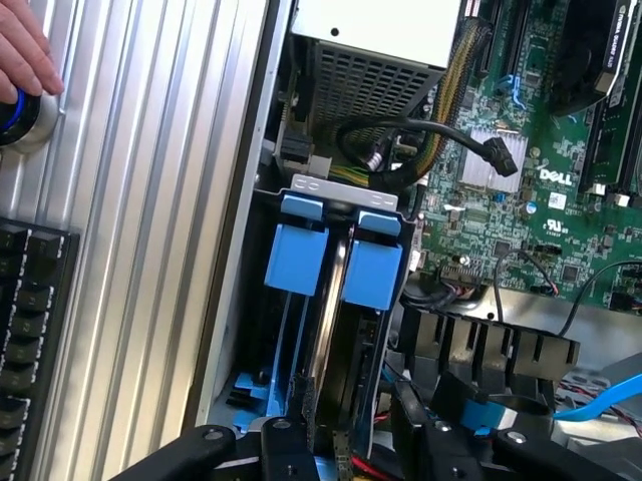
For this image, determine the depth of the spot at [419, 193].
Close to 24.9 cm.
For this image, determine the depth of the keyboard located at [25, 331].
Close to 28.0 cm.
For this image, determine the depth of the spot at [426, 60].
Close to 15.3 cm.
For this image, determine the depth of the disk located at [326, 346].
Close to 17.0 cm.
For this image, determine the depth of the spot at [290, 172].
Close to 19.2 cm.
